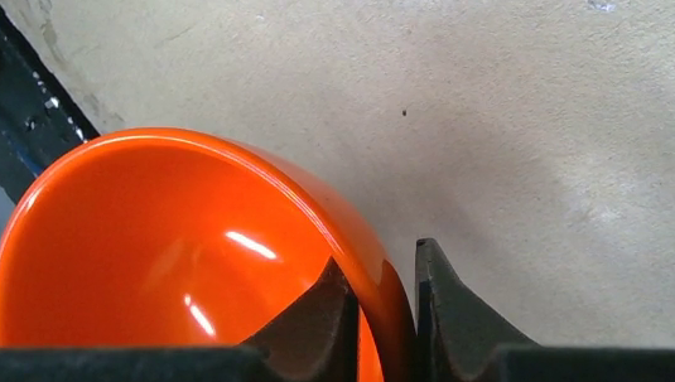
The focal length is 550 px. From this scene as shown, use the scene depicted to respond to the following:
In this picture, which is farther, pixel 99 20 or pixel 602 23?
pixel 99 20

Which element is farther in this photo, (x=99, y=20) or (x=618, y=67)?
(x=99, y=20)

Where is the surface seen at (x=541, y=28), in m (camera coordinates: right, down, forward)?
(0.060, -0.048, 0.156)

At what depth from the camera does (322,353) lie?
0.242ft

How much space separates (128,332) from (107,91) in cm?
16.4

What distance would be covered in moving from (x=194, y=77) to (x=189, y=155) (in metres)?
0.120

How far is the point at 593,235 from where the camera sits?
17.2cm

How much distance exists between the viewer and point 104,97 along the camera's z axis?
0.962 feet

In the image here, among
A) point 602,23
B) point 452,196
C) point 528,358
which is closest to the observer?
point 528,358

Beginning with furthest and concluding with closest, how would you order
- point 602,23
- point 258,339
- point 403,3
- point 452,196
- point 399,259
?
1. point 399,259
2. point 452,196
3. point 403,3
4. point 602,23
5. point 258,339

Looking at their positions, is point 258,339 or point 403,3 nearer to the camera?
point 258,339

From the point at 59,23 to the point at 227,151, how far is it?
22.3 centimetres

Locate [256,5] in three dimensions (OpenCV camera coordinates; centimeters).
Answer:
(-3.0, -7.0, 21.2)

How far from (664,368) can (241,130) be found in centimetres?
22.6

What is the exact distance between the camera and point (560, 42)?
0.154 m

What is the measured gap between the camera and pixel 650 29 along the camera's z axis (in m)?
0.139

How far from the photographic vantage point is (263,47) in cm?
21.9

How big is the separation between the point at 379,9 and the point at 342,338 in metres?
0.131

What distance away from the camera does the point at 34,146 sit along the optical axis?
346 mm

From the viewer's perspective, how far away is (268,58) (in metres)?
0.220

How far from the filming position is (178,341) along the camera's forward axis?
17.2cm

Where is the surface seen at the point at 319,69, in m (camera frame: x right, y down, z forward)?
(-0.006, -0.045, 0.208)

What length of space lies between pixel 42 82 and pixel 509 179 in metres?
0.262
